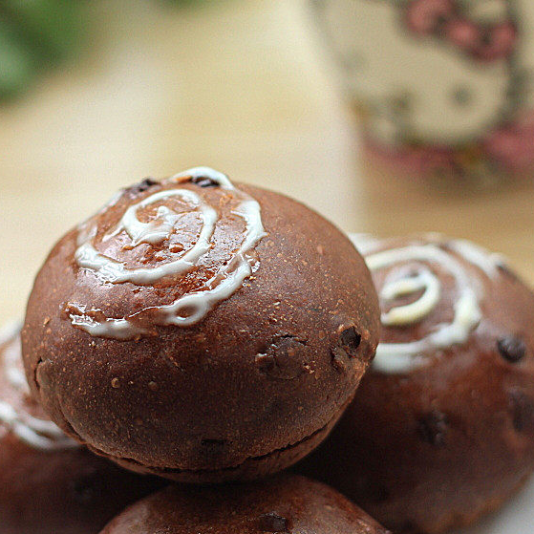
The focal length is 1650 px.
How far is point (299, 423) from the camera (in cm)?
33.6
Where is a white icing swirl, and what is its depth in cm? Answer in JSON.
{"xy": [173, 267], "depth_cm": 33.6}
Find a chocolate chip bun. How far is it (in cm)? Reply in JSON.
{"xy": [200, 329], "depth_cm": 33.2}
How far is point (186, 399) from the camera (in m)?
0.331
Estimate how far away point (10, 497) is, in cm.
37.0
